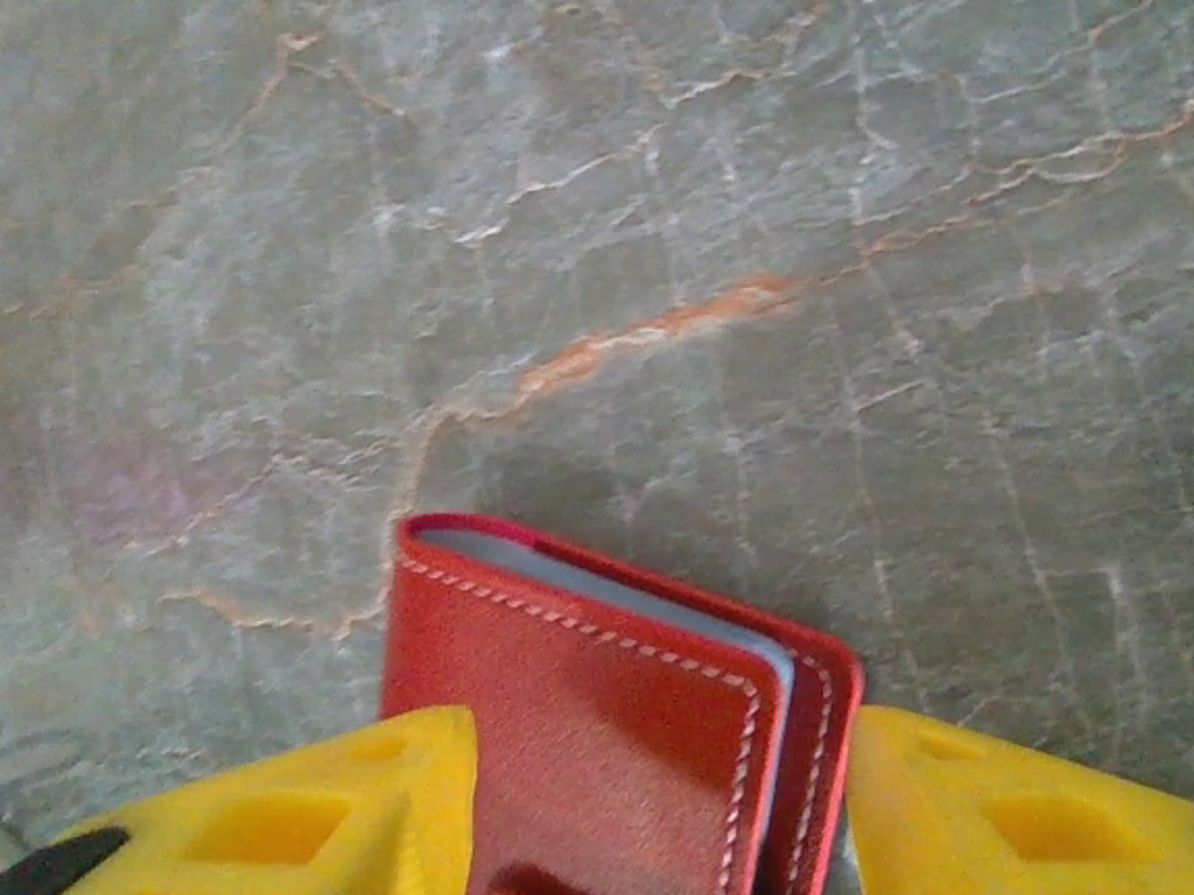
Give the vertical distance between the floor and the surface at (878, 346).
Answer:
Roughly 0 centimeters.
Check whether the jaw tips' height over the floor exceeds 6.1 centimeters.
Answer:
No.
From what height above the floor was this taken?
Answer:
Roughly 10 centimeters.
